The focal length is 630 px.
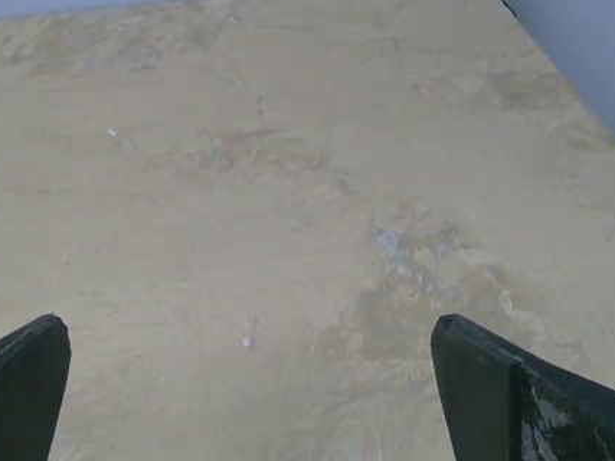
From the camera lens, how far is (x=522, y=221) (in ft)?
1.081

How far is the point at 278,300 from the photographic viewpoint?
0.286 metres

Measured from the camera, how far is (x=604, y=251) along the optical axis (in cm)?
31.8

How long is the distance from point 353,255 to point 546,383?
207 mm

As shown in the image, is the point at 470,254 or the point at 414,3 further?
the point at 414,3

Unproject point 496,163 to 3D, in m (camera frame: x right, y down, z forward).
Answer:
(0.103, -0.036, 0.357)

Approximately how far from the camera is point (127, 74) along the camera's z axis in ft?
1.304

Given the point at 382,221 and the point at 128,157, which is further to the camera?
the point at 128,157

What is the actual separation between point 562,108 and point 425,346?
199 mm

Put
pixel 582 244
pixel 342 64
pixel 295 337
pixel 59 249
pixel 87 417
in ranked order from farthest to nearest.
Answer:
1. pixel 342 64
2. pixel 582 244
3. pixel 59 249
4. pixel 295 337
5. pixel 87 417

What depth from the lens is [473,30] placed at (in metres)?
0.449

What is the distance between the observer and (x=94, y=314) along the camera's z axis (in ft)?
0.903

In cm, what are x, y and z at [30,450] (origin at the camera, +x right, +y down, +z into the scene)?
(-5.5, 4.4, 11.8)

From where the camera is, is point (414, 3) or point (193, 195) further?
point (414, 3)

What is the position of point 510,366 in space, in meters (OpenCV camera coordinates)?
(0.035, 0.024, 0.110)

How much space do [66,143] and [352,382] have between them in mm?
213

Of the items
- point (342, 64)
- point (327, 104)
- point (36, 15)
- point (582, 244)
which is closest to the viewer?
point (582, 244)

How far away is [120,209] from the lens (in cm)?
31.9

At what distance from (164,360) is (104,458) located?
48mm

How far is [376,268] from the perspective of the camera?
0.303m

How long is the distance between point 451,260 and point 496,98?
5.40 inches

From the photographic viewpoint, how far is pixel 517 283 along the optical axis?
302 mm
